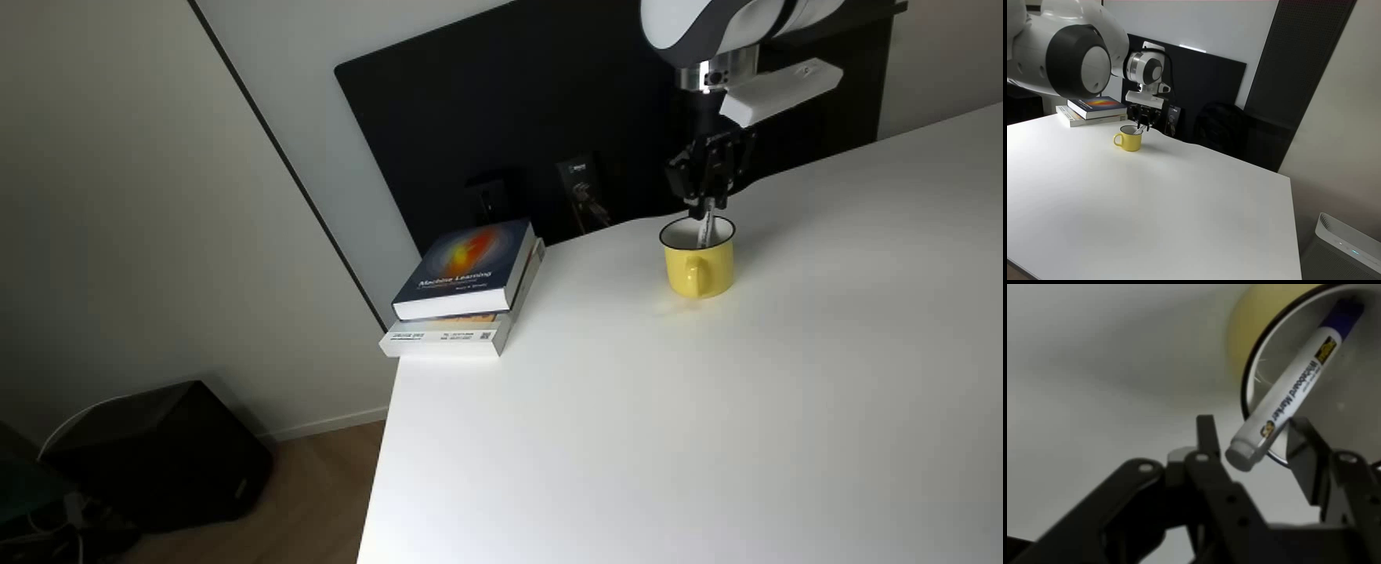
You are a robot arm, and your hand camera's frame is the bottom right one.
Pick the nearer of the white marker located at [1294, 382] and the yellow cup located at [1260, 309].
the white marker
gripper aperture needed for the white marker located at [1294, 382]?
1.4 cm
